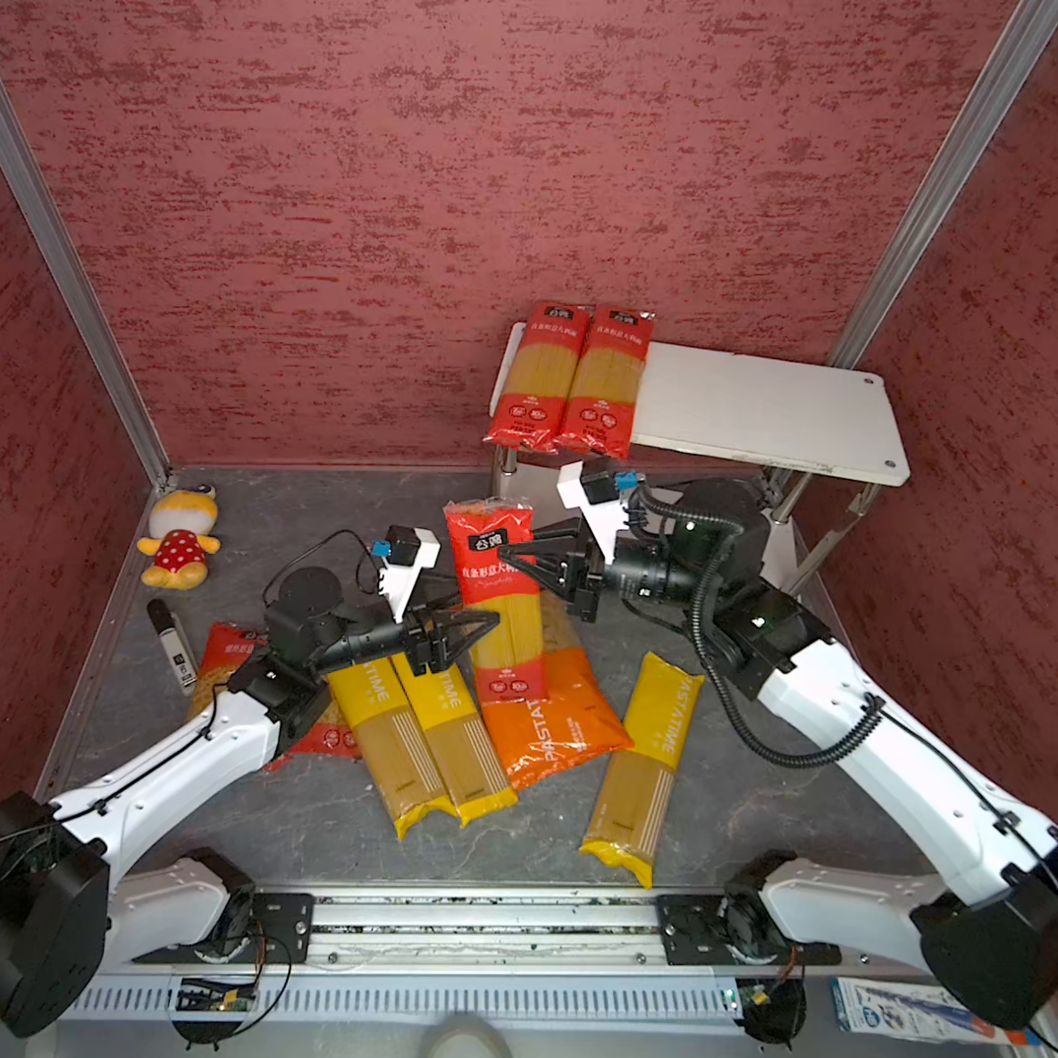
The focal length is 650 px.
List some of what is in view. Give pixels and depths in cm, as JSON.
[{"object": "yellow plush toy red dress", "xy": [180, 541], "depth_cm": 104.4}, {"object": "aluminium base rail", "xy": [406, 958], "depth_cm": 74.2}, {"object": "blue white box", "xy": [864, 1007], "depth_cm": 70.2}, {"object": "red macaroni bag", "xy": [325, 732], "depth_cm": 87.2}, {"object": "white two-tier metal shelf", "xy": [778, 418], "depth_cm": 132.7}]
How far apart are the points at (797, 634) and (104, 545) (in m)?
1.03
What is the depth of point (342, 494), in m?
1.21
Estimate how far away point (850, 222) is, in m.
0.91
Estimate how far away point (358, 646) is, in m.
0.64
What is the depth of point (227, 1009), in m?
0.73
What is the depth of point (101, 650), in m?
1.04
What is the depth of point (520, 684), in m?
0.75
